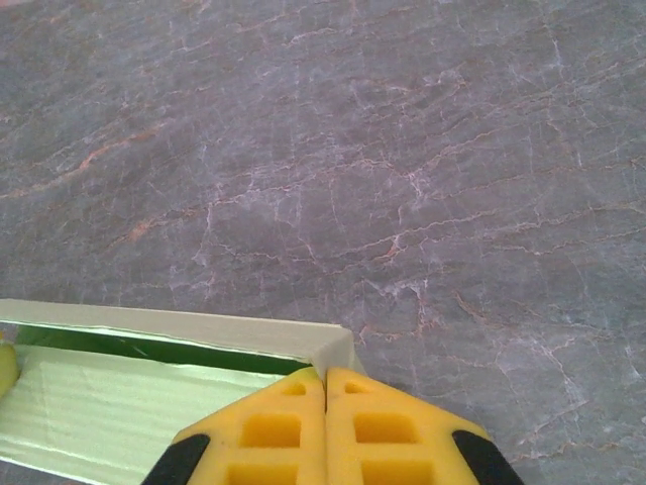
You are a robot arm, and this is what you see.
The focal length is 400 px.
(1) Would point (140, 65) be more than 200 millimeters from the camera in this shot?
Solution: Yes.
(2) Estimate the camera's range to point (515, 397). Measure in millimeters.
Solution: The depth is 184 millimeters.
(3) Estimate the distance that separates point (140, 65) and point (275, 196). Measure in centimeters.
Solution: My estimate is 24.4 centimeters.
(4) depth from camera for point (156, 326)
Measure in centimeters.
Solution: Somewhere near 12.4 centimeters.
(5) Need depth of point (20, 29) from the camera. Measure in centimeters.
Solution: Point (20, 29) sits about 51.8 centimeters away.
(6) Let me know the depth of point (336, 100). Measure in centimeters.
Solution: It's roughly 29.7 centimeters from the lens.
